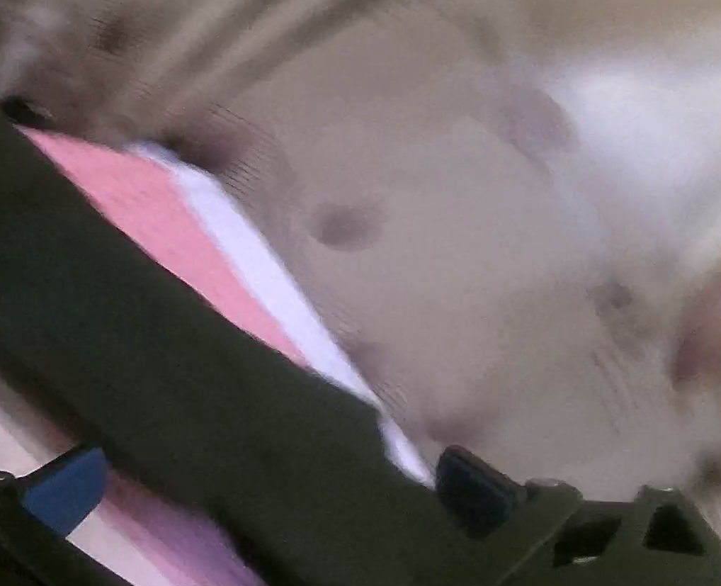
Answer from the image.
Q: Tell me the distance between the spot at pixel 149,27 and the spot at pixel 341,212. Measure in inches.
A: 12.3 inches
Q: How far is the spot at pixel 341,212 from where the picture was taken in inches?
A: 22.9 inches
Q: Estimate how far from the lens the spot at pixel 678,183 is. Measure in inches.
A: 20.5 inches
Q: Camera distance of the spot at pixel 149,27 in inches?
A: 20.2 inches
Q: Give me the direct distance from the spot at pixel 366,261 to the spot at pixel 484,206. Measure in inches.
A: 5.8 inches
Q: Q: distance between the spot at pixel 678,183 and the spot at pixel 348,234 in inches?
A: 15.7 inches
